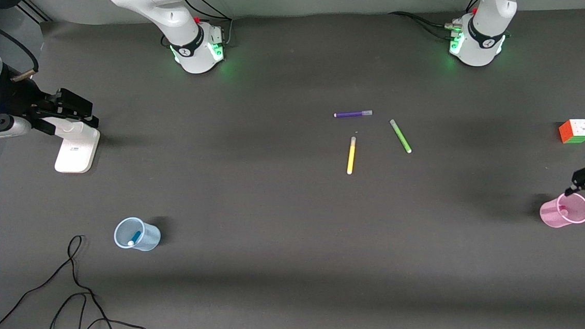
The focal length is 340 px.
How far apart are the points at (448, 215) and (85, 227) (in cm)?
115.0
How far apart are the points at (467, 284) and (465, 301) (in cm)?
4.6
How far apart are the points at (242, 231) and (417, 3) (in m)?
1.066
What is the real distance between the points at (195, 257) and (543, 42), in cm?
143.2
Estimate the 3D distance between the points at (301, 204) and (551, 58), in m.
1.044
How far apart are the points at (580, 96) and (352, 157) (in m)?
0.820
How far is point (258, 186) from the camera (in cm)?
110.5
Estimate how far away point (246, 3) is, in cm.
131.7
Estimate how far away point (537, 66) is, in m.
1.216
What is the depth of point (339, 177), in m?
1.103
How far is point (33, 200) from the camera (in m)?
1.123
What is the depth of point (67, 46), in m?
1.345
